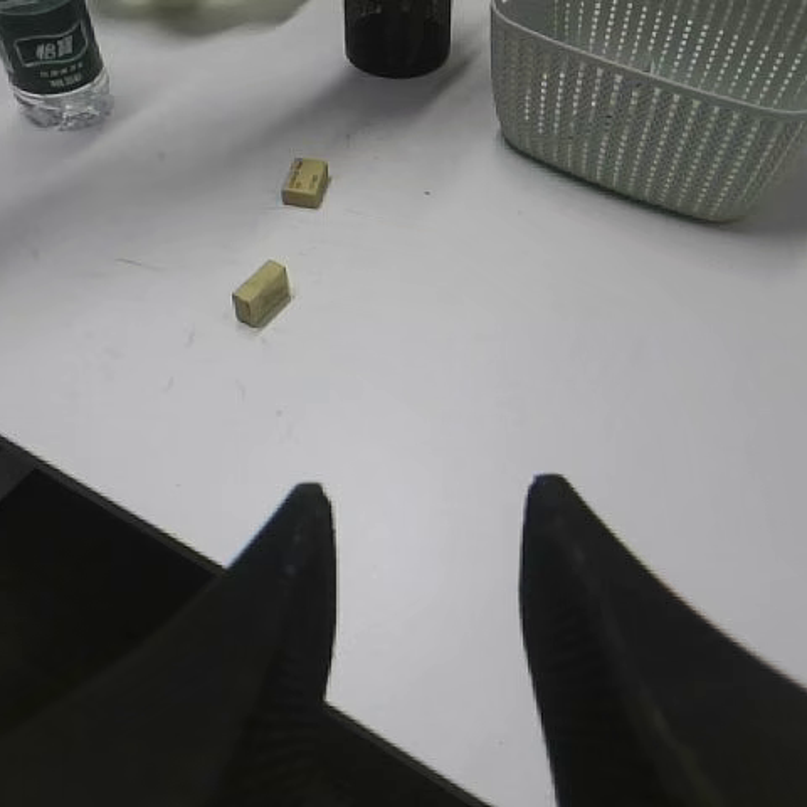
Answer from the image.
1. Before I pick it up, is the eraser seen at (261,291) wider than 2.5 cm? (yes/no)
yes
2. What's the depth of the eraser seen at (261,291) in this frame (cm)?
43.3
